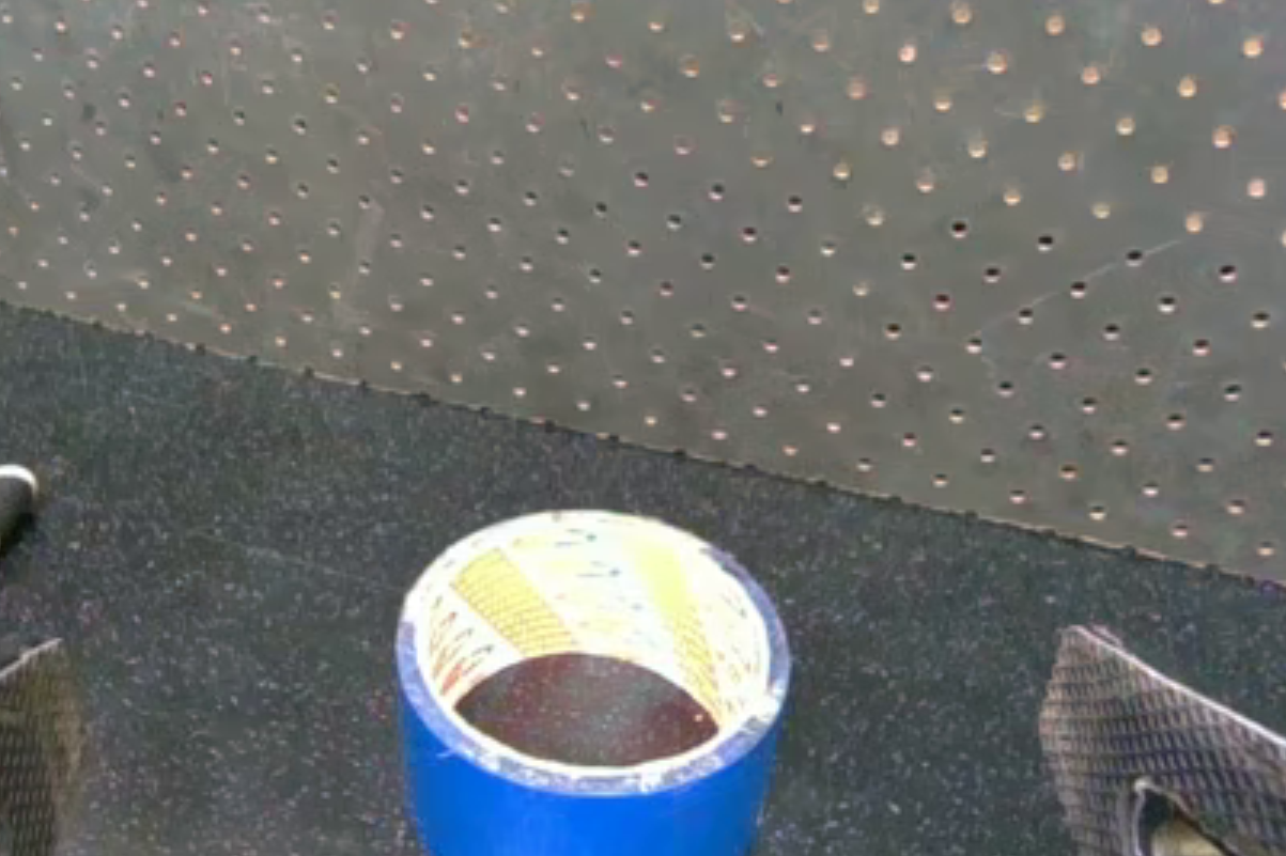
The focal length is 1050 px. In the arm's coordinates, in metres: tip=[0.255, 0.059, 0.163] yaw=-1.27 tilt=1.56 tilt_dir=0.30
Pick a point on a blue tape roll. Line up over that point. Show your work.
Blue tape roll: pixel (540, 828)
Spot straight below the gripper: below the image
Offset right in the image ≈ -0.001 m
Offset up in the image ≈ 0.065 m
Image right, in the arm's axes = (cos(yaw), sin(yaw)) = (cos(-1.27), sin(-1.27)) = (0.296, -0.955)
Image up, in the arm's axes = (-sin(yaw), cos(yaw)) = (0.955, 0.296)
Move = offset right · image right + offset up · image up = -0.001 · (0.296, -0.955) + 0.065 · (0.955, 0.296) = (0.062, 0.020) m
Goal = tip + move = (0.255, 0.059) + (0.062, 0.020) = (0.317, 0.079) m
Distance to move = √(0.062² + 0.020²) = 0.065 m
Lined up before the move (within 0.02 m)? 0.065 ≥ 0.02, so no
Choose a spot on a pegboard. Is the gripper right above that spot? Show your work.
Pegboard: pixel (960, 174)
Spot straight below the gripper: below the image
Offset right in the image ≈ 0.120 m
Offset up in the image ≈ 0.236 m
Image right, in the arm's axes = (cos(yaw), sin(yaw)) = (cos(-1.27), sin(-1.27)) = (0.296, -0.955)
Image up, in the arm's axes = (-sin(yaw), cos(yaw)) = (0.955, 0.296)
Move = offset right · image right + offset up · image up = 0.120 · (0.296, -0.955) + 0.236 · (0.955, 0.296) = (0.261, -0.045) m
Goal = tip + move = (0.255, 0.059) + (0.261, -0.045) = (0.516, 0.014) m
Distance to move = √(0.261² + (-0.045)²) = 0.265 m
Lined up (within 0.02 m)? 0.265 ≥ 0.02, so no
